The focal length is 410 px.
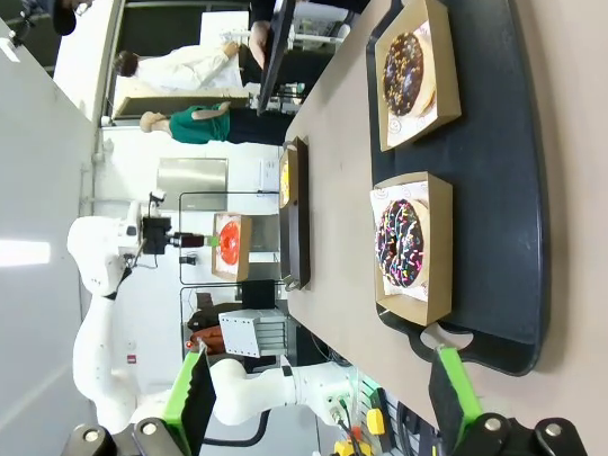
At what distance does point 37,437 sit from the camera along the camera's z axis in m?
2.30

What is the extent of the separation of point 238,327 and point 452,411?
2244 millimetres

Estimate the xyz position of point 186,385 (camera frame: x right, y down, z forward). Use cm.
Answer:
(-3.6, 4.7, 11.4)

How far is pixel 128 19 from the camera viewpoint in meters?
4.30

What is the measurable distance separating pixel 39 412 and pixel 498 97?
11.156 ft

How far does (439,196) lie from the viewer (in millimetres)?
370

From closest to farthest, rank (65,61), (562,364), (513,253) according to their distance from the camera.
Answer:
(562,364) < (513,253) < (65,61)

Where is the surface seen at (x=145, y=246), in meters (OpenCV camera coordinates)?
(-0.346, 0.037, 0.849)

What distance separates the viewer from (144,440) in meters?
0.09

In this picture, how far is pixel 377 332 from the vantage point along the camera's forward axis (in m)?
0.57

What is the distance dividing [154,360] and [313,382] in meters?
3.60

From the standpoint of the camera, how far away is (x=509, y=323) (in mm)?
294

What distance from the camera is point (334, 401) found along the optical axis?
1055 millimetres

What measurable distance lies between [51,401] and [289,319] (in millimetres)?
2270

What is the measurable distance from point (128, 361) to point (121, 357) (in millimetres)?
101

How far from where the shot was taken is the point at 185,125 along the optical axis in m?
2.89

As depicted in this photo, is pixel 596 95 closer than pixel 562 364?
Yes

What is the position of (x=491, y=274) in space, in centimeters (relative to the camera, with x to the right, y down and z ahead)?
(15.8, 3.8, 31.9)

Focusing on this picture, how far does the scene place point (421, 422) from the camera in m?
0.69

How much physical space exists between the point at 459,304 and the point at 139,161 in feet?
14.90

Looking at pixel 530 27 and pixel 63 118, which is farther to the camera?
pixel 63 118

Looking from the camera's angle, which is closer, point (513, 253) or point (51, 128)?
point (513, 253)

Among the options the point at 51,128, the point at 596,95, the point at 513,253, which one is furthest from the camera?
the point at 51,128
